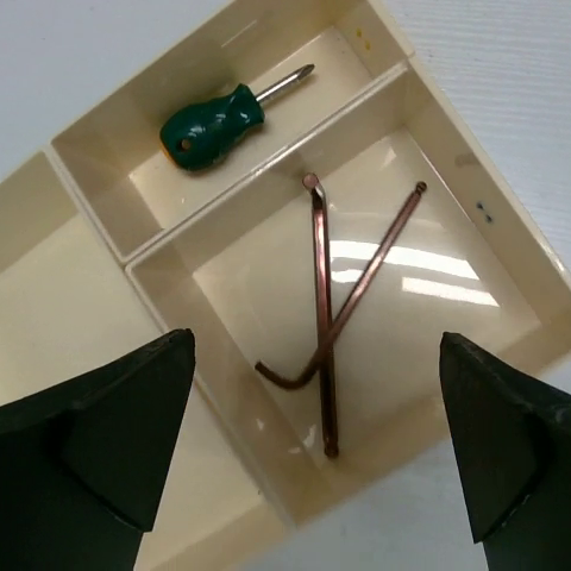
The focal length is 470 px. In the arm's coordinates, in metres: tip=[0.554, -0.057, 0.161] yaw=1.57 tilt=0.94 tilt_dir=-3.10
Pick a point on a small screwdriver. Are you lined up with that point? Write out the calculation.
Small screwdriver: pixel (215, 125)
Going straight down, the gripper lands at: (338, 329)
Error right in the picture ≈ -0.066 m
Error up in the picture ≈ 0.114 m
Picture right, in the arm's axes = (cos(yaw), sin(yaw)) = (cos(1.57), sin(1.57)) = (0.001, 1.000)
Picture up, in the arm's axes = (-sin(yaw), cos(yaw)) = (-1.000, 0.001)
Move = error right × picture right + error up × picture up = -0.066 × (0.001, 1.000) + 0.114 × (-1.000, 0.001) = (-0.114, -0.066) m
Goal = tip + move = (0.554, -0.057) + (-0.114, -0.066) = (0.440, -0.123) m
Distance to move = √((-0.114)² + (-0.066)²) = 0.132 m
Lined up (within 0.02 m)? 0.132 ≥ 0.02, so no
